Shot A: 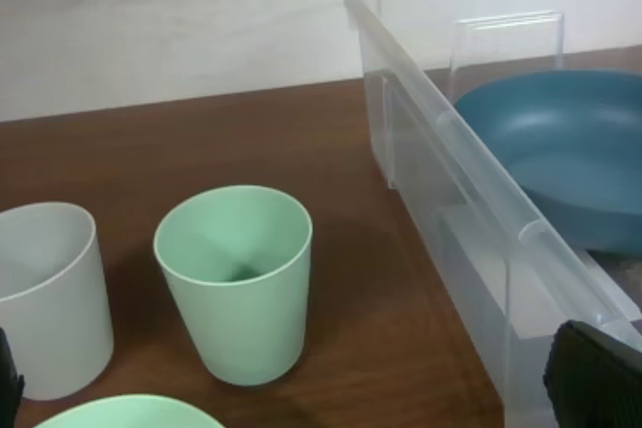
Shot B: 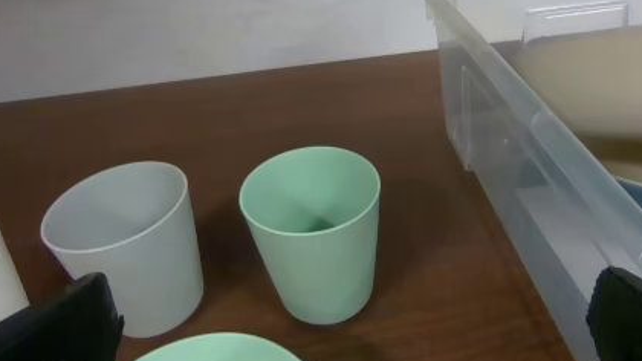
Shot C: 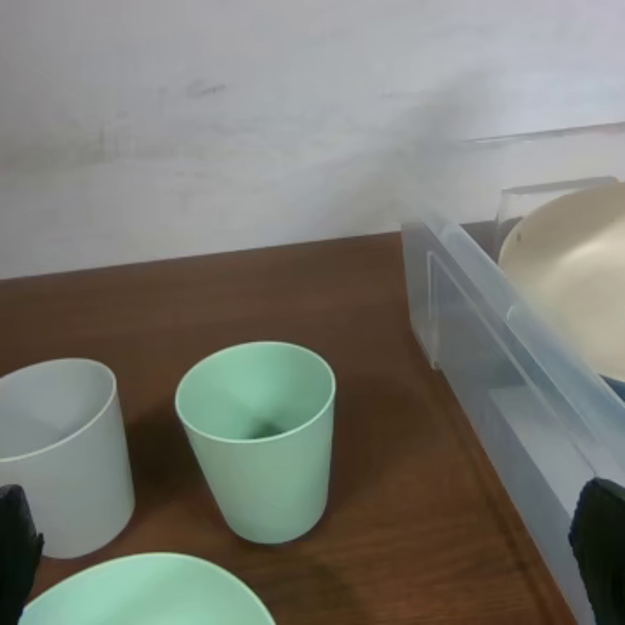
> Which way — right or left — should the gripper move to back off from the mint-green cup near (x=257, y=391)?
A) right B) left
A
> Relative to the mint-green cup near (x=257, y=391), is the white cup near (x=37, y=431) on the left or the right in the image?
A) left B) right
A
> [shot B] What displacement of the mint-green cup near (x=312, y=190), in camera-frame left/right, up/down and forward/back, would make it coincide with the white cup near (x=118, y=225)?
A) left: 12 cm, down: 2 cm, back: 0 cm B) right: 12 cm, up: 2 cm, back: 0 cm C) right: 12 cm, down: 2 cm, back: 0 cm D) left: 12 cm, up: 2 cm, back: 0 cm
A
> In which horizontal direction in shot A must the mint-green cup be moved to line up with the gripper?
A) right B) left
A
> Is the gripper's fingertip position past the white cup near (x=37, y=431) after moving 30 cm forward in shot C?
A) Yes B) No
A
